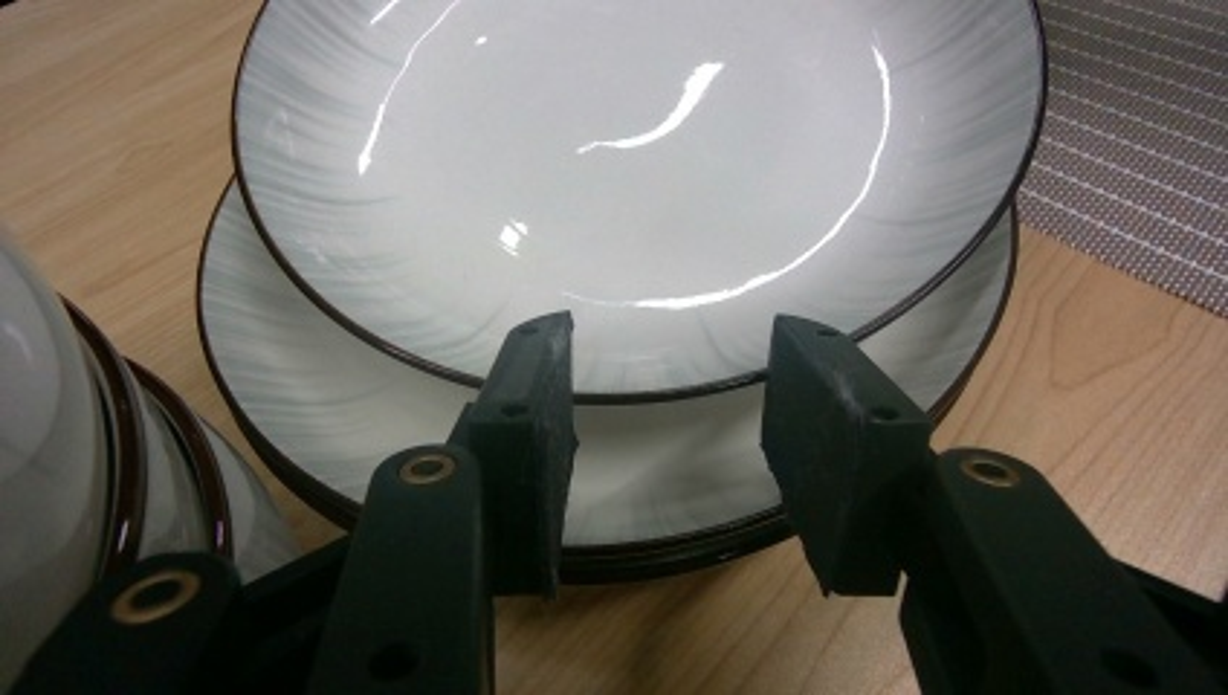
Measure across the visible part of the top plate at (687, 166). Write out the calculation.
Real size ≈ 16.9 cm
Opposite edges: (247, 199), (1006, 199)
Size in the image = 1006 - 247 = 759 px
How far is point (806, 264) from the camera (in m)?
0.155
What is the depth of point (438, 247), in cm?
16.9
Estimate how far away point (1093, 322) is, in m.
0.155
